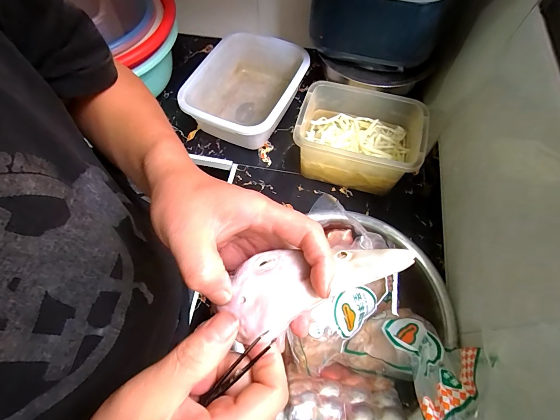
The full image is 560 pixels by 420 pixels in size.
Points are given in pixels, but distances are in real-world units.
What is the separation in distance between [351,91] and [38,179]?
578 millimetres

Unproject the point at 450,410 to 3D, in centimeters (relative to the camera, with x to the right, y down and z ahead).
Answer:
(18.8, 22.2, 32.8)

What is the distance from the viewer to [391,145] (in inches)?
25.35

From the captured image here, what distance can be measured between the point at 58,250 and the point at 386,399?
453 mm

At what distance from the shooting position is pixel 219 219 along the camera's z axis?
193mm

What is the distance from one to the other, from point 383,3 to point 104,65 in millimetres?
461

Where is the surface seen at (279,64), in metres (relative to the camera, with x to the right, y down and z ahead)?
(0.000, -0.389, 0.793)

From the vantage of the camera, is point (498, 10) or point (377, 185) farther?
point (377, 185)

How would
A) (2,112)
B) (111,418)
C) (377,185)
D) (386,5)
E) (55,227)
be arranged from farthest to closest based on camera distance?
(377,185)
(386,5)
(55,227)
(2,112)
(111,418)

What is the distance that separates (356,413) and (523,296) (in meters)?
0.276

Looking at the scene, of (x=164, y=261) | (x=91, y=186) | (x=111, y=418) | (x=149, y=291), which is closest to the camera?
(x=111, y=418)

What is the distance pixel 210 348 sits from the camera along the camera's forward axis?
0.162 metres

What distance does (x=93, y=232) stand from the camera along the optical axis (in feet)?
0.774

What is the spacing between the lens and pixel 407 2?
48.1 cm

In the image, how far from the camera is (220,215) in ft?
0.631

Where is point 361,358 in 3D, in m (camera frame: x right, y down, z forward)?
(0.128, 0.232, 0.464)

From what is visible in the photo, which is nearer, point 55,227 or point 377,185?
point 55,227

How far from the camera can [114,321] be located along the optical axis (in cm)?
26.1

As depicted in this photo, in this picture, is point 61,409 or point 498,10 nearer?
point 61,409

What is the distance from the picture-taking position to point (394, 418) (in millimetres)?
400

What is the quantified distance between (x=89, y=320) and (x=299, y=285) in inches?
7.08

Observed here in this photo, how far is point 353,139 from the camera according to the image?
0.661 metres

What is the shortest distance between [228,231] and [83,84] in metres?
0.203
